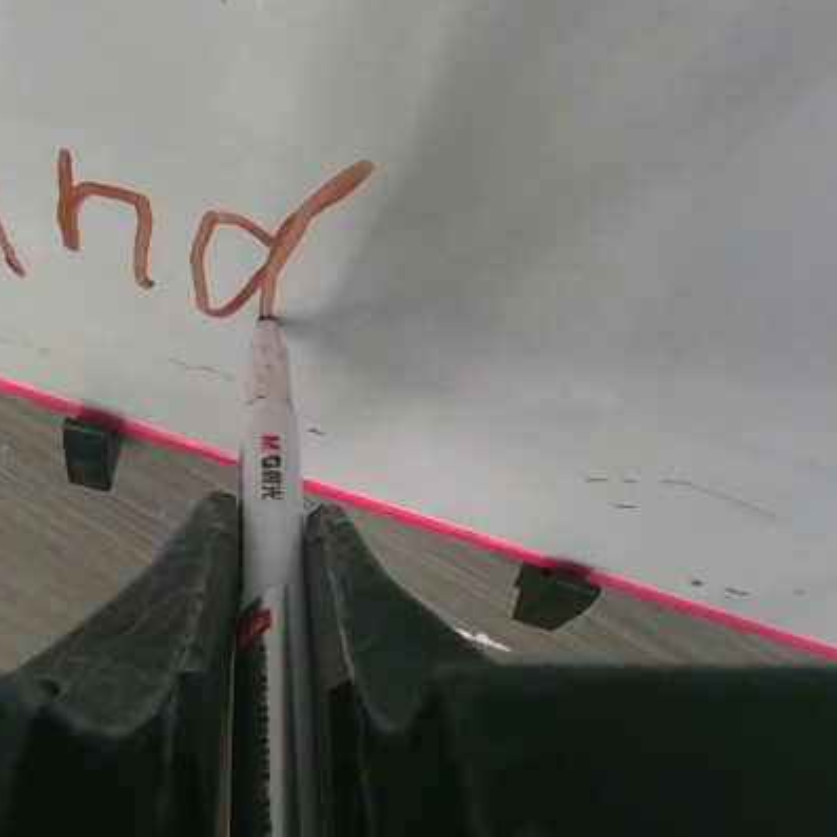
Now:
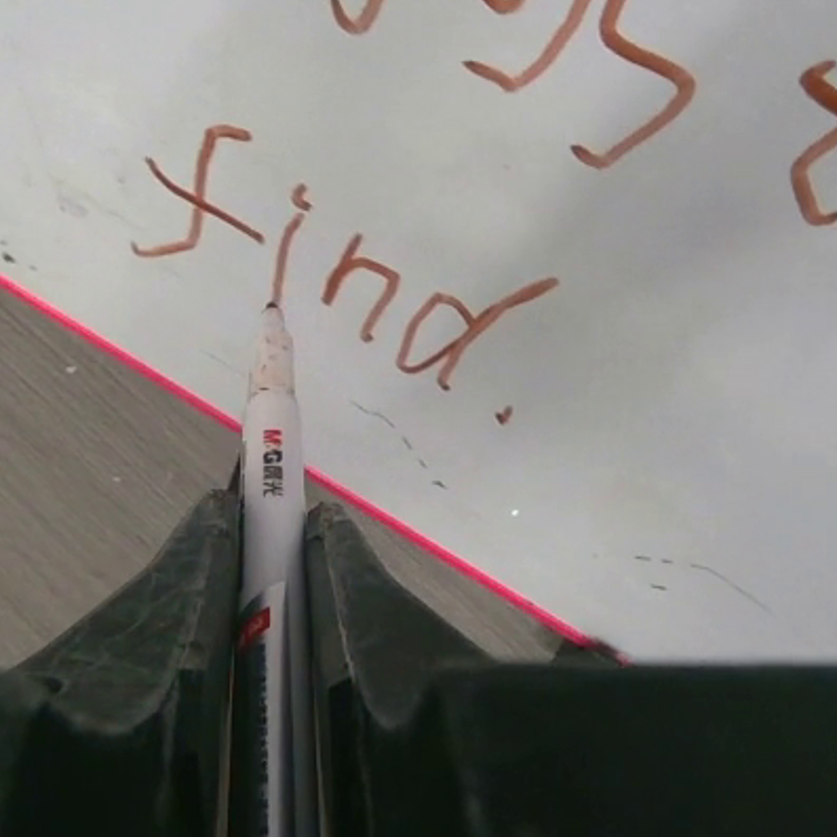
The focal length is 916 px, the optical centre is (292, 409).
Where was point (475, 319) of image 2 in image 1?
[275, 237]
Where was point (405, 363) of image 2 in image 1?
[210, 306]
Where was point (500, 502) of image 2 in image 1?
[396, 440]
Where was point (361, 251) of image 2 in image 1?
[80, 174]
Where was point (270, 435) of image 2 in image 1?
moved
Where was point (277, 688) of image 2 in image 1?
moved
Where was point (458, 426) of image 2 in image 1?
[312, 367]
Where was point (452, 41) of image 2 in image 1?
out of view
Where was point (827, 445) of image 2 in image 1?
out of view
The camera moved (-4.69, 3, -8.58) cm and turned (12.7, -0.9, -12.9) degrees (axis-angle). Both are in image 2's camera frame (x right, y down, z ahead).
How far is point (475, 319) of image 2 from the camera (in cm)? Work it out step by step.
Same point in image 1: (275, 237)
Lens distortion: small
With the camera's turn undone = (275, 237) rotated by (-12.7, 0.9, 12.9) degrees = (305, 442)
Disparity in x = 305 - 475 = -170 px
Pixels from centre = 305 - 292 = 13 px
Depth = (focal length * move right - pixels from centre * move ahead) / disparity = (916 * (-4.69) - 13 * (-8.58)) / (-170) = (-4296.04 - (-111.54)) / (-170) = -4184.5 / (-170) = 24.6 cm
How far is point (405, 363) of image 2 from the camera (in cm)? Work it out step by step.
Same point in image 1: (210, 306)
Lens distortion: small
With the camera's turn undone = (210, 306) rotated by (-12.7, 0.9, 12.9) degrees = (227, 494)
Disparity in x = 227 - 405 = -178 px
Pixels from centre = 227 - 292 = -65 px
Depth = (focal length * move right - pixels from centre * move ahead) / disparity = (916 * (-4.69) - (-65) * (-8.58)) / (-178) = (-4296.04 - 557.7) / (-178) = -4853.74 / (-178) = 27.3 cm
